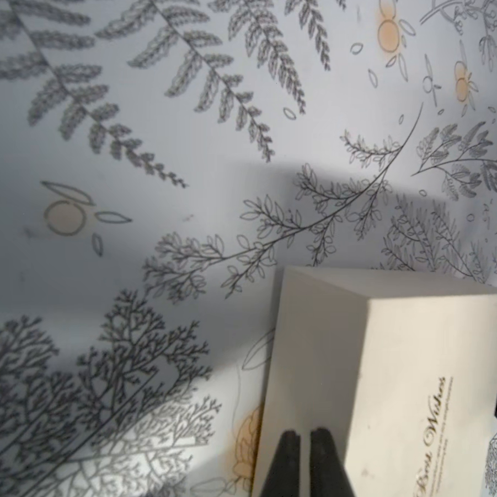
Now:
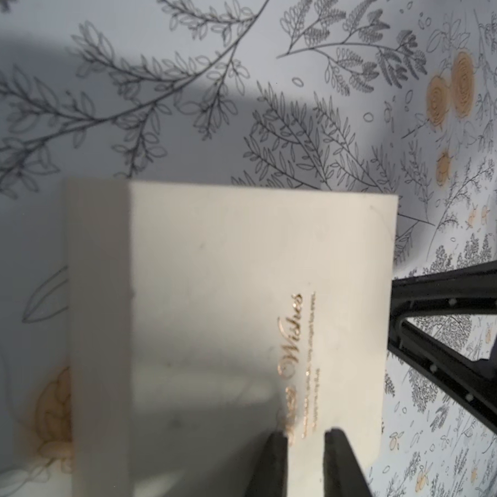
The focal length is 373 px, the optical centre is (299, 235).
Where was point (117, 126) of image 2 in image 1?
[311, 232]
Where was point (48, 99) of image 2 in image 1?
[279, 215]
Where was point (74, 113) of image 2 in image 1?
[290, 224]
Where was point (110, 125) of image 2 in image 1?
[308, 231]
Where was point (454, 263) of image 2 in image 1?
out of view
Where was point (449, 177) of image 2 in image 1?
out of view
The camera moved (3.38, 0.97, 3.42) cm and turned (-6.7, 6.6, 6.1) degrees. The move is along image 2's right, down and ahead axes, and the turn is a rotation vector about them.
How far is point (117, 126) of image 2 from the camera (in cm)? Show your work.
Same point in image 1: (311, 232)
Lens distortion: small, but non-square pixels can throw off triangulation
Estimated depth ~ 9.3 cm
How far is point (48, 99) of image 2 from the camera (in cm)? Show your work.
Same point in image 1: (279, 215)
Lens distortion: small, but non-square pixels can throw off triangulation
Estimated depth ~ 8.2 cm
